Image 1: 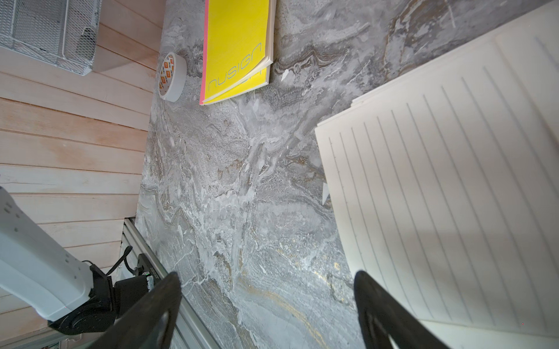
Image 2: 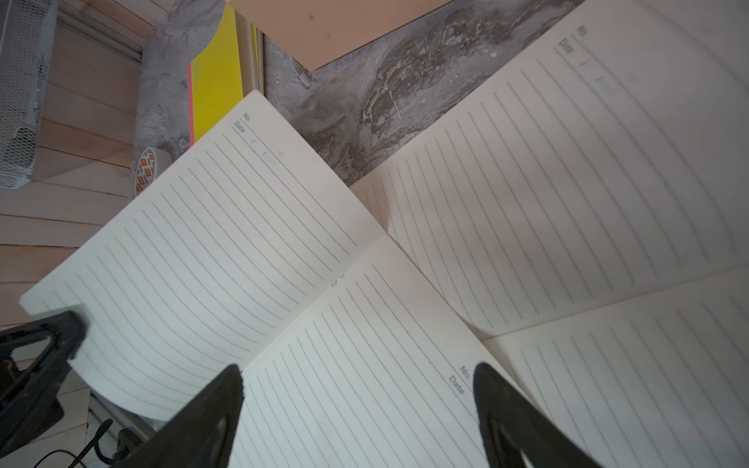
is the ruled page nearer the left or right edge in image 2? right
